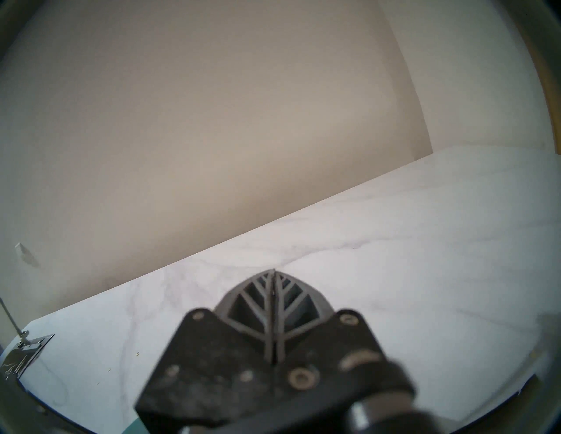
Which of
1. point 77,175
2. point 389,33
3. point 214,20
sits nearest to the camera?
point 214,20

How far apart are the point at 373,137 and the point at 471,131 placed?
36.9 centimetres

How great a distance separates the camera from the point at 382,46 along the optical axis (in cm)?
75.4

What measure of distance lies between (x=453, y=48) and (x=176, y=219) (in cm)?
122.2

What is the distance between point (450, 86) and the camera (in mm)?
638

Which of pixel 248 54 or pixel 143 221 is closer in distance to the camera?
pixel 248 54

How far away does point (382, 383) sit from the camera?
0.139 ft

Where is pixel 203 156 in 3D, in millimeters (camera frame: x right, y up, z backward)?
(-292, 231, -825)

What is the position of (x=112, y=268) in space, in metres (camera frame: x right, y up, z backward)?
(-0.787, -0.259, -0.920)

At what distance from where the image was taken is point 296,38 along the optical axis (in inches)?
28.66

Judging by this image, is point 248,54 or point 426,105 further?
point 426,105

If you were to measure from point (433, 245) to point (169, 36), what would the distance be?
105.2 centimetres

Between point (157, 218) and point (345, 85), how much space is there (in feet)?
3.11

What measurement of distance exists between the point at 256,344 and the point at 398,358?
0.19m

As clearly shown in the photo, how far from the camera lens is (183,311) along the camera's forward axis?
1.391 ft

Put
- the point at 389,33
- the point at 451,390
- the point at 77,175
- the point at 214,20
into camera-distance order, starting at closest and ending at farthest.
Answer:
the point at 451,390 → the point at 214,20 → the point at 389,33 → the point at 77,175

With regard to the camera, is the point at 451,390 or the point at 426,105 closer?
the point at 451,390

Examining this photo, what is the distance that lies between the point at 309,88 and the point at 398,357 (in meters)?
0.87

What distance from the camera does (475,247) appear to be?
0.842 feet

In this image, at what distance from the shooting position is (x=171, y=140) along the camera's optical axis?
798 mm

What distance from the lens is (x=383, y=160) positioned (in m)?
0.89

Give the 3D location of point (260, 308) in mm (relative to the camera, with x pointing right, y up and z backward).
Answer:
(-8, -41, -92)

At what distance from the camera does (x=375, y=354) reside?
0.05 metres
